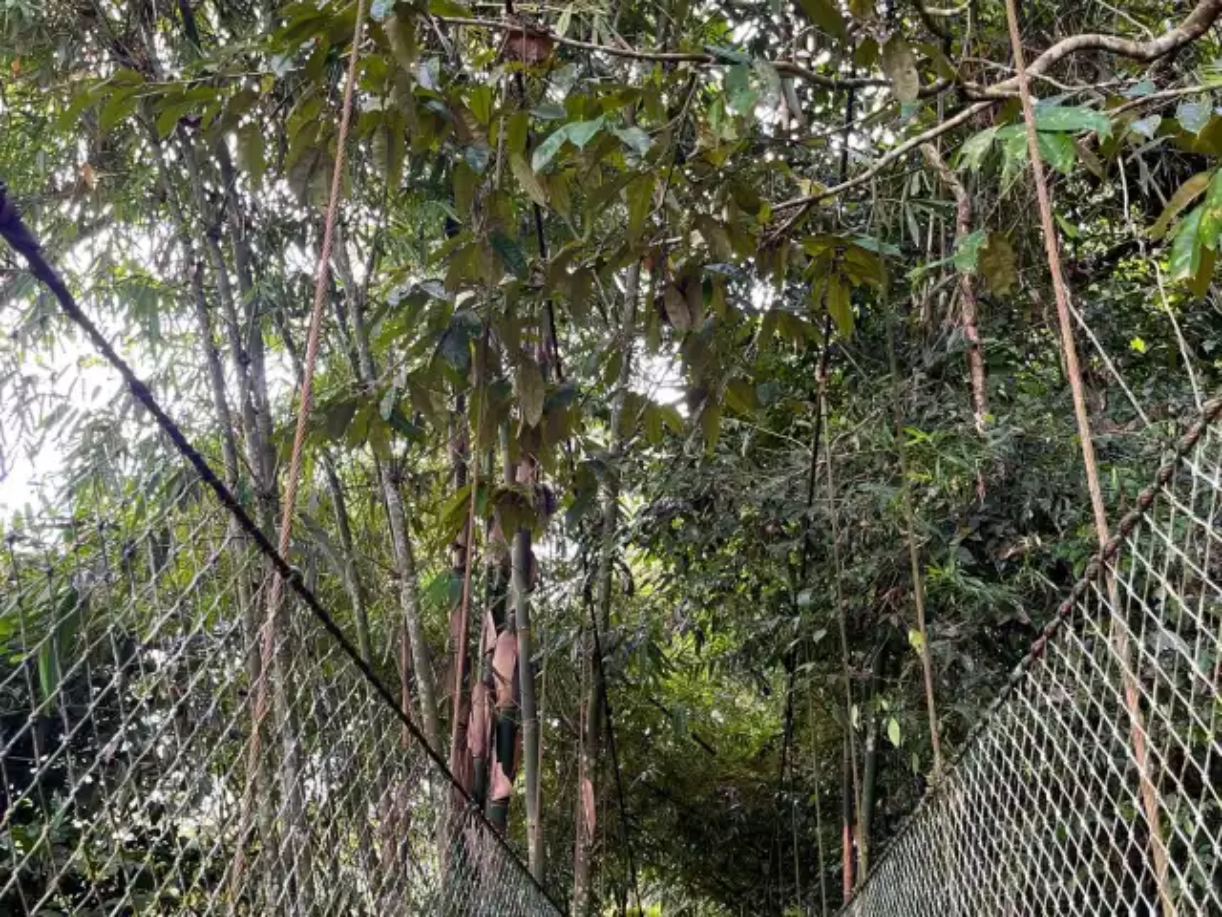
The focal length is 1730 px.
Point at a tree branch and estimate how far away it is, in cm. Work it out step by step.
Pixel: (686, 58)
Endpoints: (434, 16), (949, 85)
Apparent size = √((949 - 434)² + (85 - 16)²) = 520 px
Physical size ≈ 118.3 cm
Distance from the camera = focal length · physical size / apparent size = 1730 · 118.3 / 520 = 393.6 cm
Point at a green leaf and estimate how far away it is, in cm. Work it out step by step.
Pixel: (1072, 119)
Endpoints: (1035, 115), (1110, 125)
Apparent size = √((1110 - 1035)² + (125 - 115)²) = 76 px
Physical size ≈ 14.2 cm
Distance from the camera = focal length · physical size / apparent size = 1730 · 14.2 / 76 = 323.2 cm
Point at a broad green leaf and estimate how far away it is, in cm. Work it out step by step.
Pixel: (390, 149)
Endpoints: (390, 113), (390, 190)
Apparent size = 190 - 113 = 77 px
Physical size ≈ 17.1 cm
Distance from the camera = focal length · physical size / apparent size = 1730 · 17.1 / 77 = 384.2 cm
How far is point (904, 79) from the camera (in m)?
3.832
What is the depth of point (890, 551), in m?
5.718
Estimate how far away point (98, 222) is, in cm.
564.2
